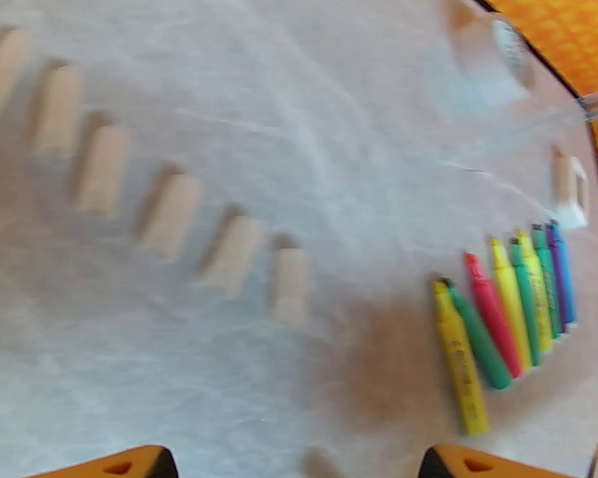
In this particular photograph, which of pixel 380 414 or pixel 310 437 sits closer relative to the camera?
pixel 310 437

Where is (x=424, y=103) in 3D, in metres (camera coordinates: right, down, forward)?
(0.097, -0.103, 0.345)

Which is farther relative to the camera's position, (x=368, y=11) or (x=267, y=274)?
(x=368, y=11)

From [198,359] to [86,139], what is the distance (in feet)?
0.344

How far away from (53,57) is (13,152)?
4.8 centimetres

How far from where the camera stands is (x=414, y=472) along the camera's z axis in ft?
0.889

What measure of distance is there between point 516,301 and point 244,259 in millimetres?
251

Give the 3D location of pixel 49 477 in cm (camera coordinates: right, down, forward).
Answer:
(-4.4, 4.3, 6.7)

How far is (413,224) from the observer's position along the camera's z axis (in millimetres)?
305

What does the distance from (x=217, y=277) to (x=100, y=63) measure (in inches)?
4.39

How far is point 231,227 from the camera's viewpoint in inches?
8.61

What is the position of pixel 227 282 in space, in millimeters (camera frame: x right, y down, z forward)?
(-32, 20, 212)

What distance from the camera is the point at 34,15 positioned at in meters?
0.169

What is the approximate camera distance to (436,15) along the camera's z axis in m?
0.394

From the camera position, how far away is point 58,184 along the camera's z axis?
0.170 metres

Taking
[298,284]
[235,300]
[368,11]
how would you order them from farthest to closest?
1. [368,11]
2. [298,284]
3. [235,300]

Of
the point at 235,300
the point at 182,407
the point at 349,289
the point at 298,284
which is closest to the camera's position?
the point at 182,407

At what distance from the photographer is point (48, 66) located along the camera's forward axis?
0.564ft

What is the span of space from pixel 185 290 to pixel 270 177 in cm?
7.5

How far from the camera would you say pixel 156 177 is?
0.651ft

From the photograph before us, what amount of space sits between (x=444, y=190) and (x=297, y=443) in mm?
210

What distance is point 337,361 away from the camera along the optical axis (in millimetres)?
246

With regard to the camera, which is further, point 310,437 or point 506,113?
point 506,113
